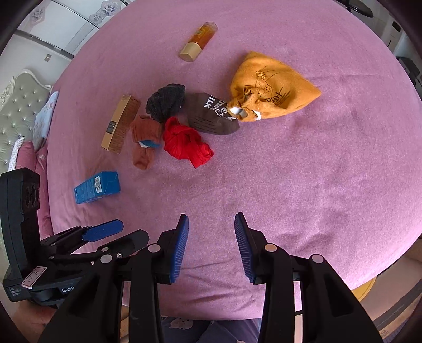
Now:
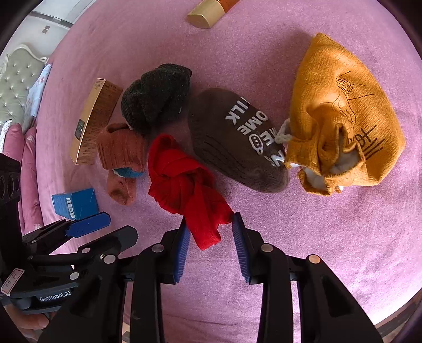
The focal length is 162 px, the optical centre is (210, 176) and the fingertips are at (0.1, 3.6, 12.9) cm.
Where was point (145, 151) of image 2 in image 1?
[161, 131]
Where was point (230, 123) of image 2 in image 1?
[206, 108]
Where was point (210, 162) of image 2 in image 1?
[198, 128]
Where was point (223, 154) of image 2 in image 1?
[204, 121]
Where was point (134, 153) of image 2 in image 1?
[154, 132]
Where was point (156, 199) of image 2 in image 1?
[168, 150]
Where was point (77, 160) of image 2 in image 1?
[109, 147]
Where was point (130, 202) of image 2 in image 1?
[149, 166]
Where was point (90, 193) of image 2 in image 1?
[114, 174]
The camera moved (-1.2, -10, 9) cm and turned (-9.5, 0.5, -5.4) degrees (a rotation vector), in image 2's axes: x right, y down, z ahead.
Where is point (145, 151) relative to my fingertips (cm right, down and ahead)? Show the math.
In image 1: (161, 131)
Lens distortion: small
Corrected for the turn = (161, 131) rotated by (9.5, -0.5, 5.4) degrees = (162, 95)
Shift in y = 95 - 151 = -56 px
Pixels from centre = 95 - 176 = -81 px
Depth = (focal length × move down - pixels from centre × move ahead) / shift = (162 × (-10) - (-81) × 9) / (-56) = (-1620 - (-729)) / (-56) = -891 / (-56) = 15.9 cm
Right of the camera ≈ -6.7 cm
Down from the camera ≈ -2.7 cm
From the fingertips = (right, down, depth) - fingertips = (-6.7, -2.7, 15.9) - (0.1, 3.6, 12.9) = (-6.8, -6.3, 3.0) cm
Between the fingers? no
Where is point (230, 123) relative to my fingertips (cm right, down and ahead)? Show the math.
In image 1: (206, 108)
Lens distortion: too large to triangulate
Depth by eye ≈ 12.3 cm
Right of the camera ≈ 1.6 cm
Down from the camera ≈ -4.3 cm
From the fingertips = (right, down, depth) - fingertips = (1.6, -4.3, 12.3) - (0.1, 3.6, 12.9) = (1.5, -7.9, -0.6) cm
Between the fingers? no
